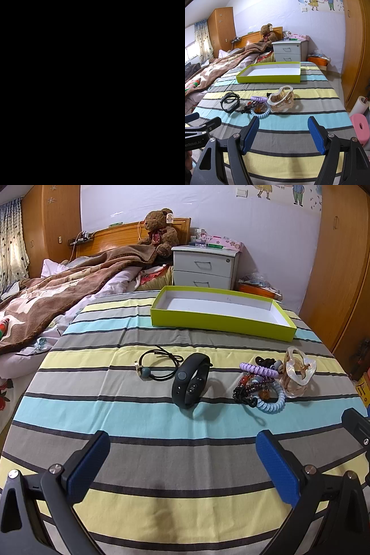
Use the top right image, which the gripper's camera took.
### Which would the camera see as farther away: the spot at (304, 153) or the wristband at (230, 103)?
the wristband at (230, 103)

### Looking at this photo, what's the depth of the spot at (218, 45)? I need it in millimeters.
1655 mm

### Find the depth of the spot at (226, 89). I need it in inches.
13.6 in

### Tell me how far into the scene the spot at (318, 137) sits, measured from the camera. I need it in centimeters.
7.1 cm

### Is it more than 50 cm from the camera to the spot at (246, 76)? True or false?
false

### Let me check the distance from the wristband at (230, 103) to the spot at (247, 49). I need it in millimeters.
1227 mm

